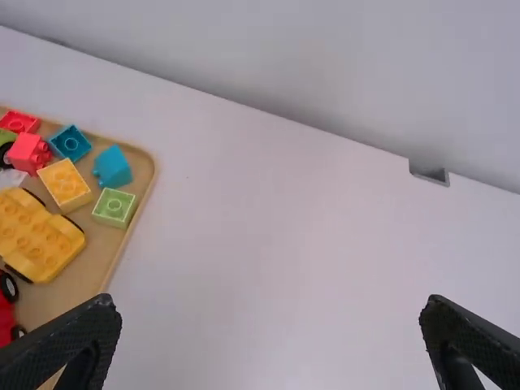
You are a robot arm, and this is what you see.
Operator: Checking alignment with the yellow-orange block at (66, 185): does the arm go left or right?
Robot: left
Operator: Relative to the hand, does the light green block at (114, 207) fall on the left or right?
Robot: left
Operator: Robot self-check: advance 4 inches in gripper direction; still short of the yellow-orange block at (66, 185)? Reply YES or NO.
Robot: YES
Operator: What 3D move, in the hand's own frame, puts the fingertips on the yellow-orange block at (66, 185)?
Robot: left 8.0 inches, then down 2.2 inches, then forward 8.6 inches
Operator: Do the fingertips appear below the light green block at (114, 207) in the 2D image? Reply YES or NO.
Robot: YES
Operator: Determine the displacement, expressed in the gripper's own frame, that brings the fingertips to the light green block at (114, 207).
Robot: left 6.2 inches, then down 3.1 inches, then forward 8.5 inches
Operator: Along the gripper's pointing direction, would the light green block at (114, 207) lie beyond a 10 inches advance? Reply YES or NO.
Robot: NO
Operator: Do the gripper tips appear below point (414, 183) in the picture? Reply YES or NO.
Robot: YES
